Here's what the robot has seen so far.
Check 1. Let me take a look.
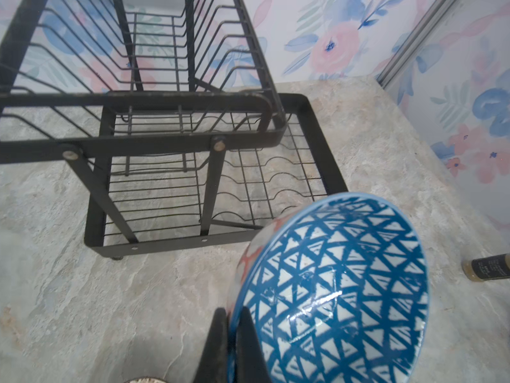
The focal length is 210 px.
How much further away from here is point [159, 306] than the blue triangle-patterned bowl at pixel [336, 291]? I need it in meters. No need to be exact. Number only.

0.15

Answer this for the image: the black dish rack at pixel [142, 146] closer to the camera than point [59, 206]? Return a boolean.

True

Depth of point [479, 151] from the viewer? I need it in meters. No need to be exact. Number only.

0.59

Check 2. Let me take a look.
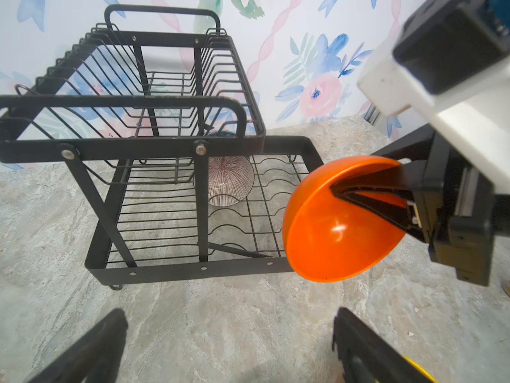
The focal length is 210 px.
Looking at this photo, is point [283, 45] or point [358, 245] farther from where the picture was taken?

point [283, 45]

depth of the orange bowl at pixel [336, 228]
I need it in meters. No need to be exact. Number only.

0.23

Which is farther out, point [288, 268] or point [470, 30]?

point [288, 268]

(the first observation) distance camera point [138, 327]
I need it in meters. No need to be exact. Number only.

0.28

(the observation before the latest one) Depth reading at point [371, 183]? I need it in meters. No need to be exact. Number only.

0.51

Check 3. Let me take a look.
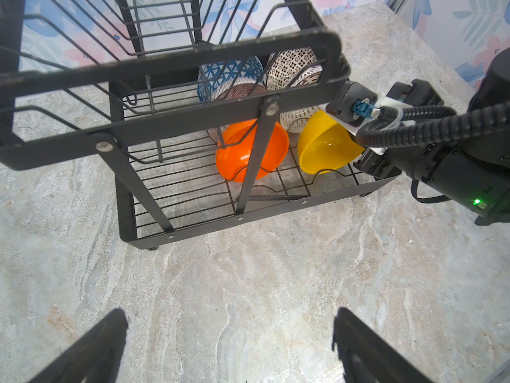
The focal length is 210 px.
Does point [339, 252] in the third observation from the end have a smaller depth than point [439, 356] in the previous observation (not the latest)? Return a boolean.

True

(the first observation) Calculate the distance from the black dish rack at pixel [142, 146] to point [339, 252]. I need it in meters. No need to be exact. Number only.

0.15

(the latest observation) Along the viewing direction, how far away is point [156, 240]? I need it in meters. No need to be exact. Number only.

0.27

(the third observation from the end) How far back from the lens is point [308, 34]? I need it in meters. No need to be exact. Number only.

0.54

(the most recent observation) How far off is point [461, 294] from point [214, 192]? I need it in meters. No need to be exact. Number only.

0.41

